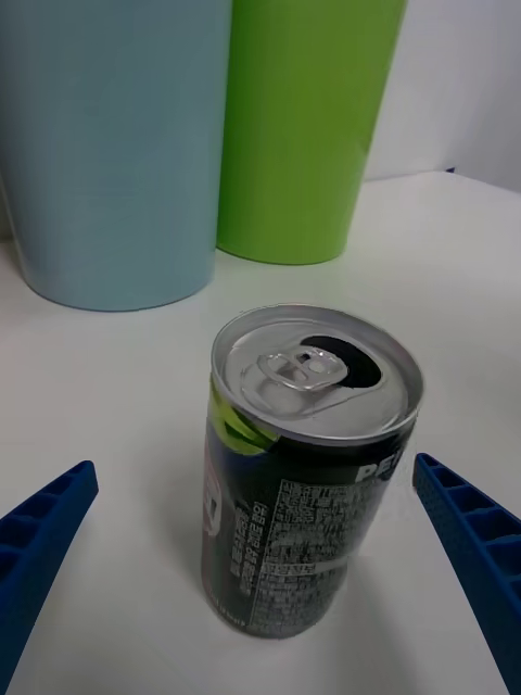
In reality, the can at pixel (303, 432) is 0.048 m wide.
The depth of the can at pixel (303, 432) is 0.089 m.
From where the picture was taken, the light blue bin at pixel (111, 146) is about 0.237 m away.
